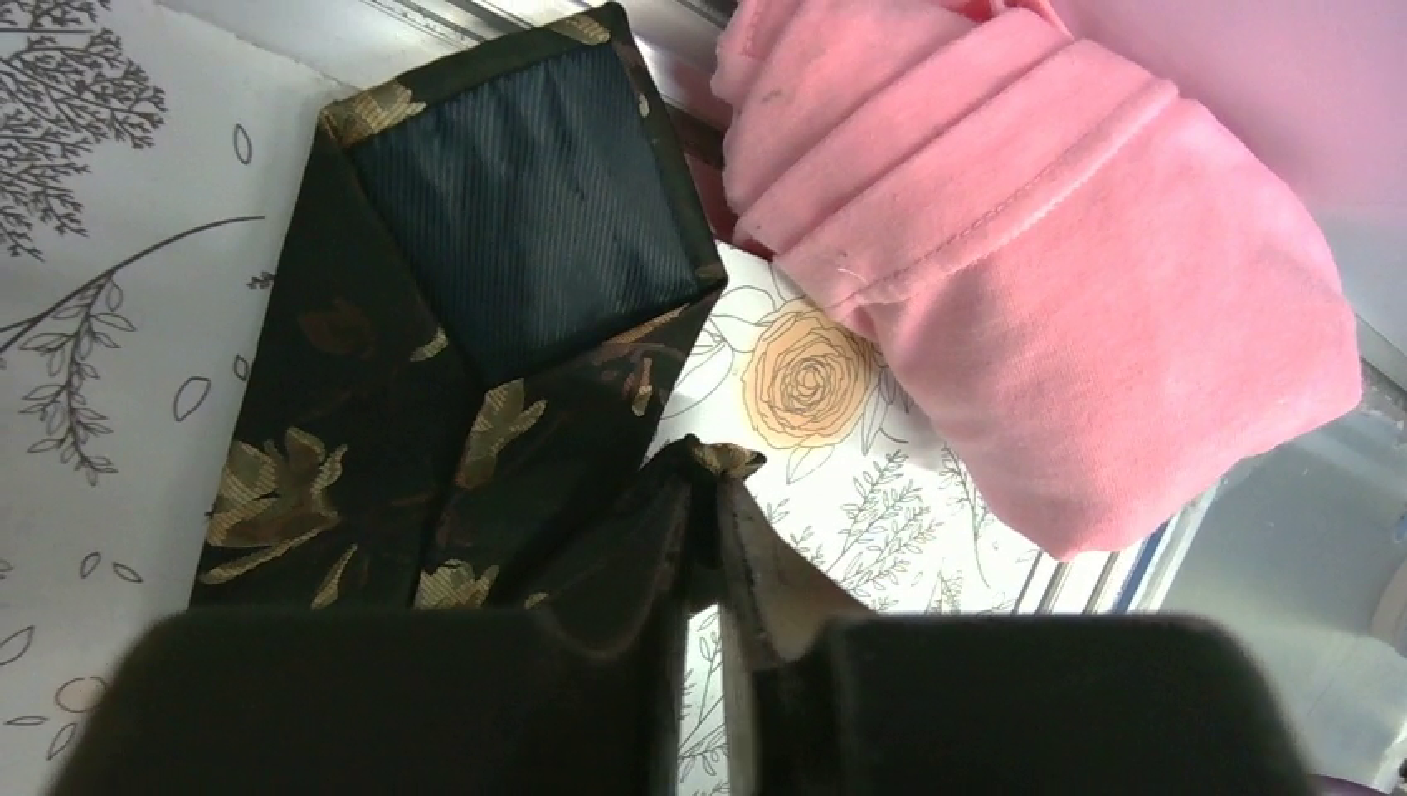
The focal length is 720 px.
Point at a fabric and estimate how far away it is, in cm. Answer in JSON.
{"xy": [1052, 239], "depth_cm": 13.7}
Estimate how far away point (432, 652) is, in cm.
3.3
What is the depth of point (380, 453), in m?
0.132
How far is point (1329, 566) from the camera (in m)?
0.373
